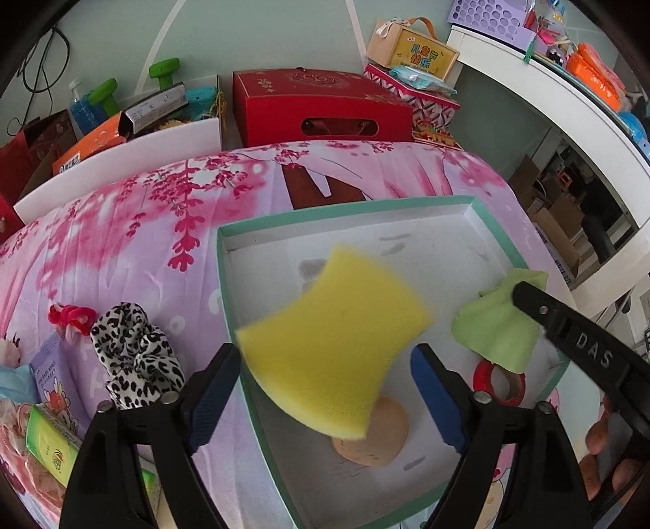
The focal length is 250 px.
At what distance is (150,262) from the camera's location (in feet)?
0.58

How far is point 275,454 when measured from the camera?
4.92 inches

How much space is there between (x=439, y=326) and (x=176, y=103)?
489 mm

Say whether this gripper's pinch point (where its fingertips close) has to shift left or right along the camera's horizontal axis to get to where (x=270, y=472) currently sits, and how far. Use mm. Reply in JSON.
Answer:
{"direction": "left", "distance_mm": 27}

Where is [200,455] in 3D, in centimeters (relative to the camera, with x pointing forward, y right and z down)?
(11.6, -7.8, 11.1)

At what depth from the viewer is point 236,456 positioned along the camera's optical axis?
0.397 ft

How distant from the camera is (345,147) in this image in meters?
0.30

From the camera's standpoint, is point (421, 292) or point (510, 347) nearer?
point (510, 347)

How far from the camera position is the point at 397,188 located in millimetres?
273

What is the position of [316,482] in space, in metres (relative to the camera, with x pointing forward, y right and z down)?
(0.119, -0.004, 0.127)

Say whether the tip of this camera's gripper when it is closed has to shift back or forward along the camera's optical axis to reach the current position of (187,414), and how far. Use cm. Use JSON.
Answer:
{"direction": "back", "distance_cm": 6.8}

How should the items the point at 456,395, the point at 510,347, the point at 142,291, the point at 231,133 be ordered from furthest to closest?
the point at 231,133 > the point at 142,291 > the point at 510,347 > the point at 456,395

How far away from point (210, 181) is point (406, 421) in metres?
0.28

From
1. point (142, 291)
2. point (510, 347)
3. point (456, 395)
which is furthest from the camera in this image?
point (142, 291)

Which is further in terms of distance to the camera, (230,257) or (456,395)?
(230,257)

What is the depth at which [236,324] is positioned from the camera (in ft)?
0.52

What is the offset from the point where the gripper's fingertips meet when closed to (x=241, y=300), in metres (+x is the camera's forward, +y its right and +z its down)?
(0.046, -0.060, -0.020)

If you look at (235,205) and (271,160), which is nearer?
(235,205)

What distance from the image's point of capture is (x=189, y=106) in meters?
0.34

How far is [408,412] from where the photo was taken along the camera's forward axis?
15.0cm

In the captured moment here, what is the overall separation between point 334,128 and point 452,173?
20.8cm

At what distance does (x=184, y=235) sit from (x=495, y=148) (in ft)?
4.52

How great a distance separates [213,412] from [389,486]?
13.2cm

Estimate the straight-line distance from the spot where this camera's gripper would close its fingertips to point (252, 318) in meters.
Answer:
0.07

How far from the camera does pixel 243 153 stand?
271 millimetres

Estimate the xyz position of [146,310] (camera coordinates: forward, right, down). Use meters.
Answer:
(0.158, -0.139, 0.023)

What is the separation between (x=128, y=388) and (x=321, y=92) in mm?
451
